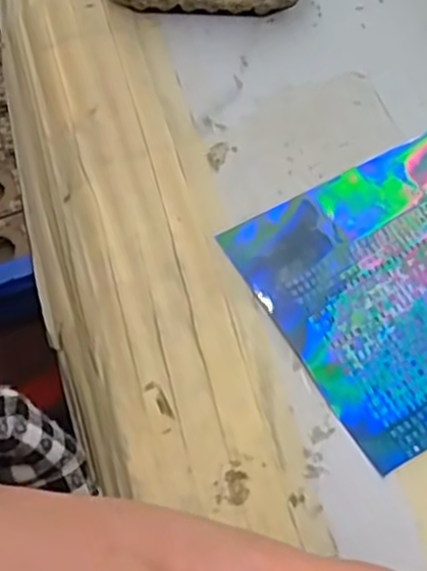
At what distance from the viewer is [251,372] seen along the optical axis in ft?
0.881

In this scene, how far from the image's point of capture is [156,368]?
0.265 meters

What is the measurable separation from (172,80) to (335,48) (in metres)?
0.082

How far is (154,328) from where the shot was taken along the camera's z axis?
26.9cm

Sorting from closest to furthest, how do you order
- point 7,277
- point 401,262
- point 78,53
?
point 401,262 → point 78,53 → point 7,277

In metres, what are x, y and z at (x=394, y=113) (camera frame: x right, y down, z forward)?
(0.081, -0.077, 0.325)

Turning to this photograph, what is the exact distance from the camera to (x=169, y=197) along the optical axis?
0.957ft

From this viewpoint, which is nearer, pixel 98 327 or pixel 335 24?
pixel 98 327

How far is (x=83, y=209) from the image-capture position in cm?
28.9

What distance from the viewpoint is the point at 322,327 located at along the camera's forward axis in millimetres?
277

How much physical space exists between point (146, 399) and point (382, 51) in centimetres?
20.1

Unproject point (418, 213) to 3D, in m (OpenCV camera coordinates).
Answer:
(0.084, -0.030, 0.302)

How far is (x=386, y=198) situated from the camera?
0.305m

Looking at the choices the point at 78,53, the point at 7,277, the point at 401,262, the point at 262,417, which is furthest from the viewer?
the point at 7,277

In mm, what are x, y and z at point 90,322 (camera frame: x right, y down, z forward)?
(-46, 13, 272)

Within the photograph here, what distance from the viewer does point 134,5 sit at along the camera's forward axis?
0.335 metres

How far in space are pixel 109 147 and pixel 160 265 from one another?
0.198 ft

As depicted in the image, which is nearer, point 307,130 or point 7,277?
point 307,130

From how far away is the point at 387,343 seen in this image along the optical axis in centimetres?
27.8

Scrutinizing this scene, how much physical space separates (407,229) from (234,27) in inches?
5.17

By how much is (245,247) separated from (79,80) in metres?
0.107

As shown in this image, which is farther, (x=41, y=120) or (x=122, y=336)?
(x=41, y=120)
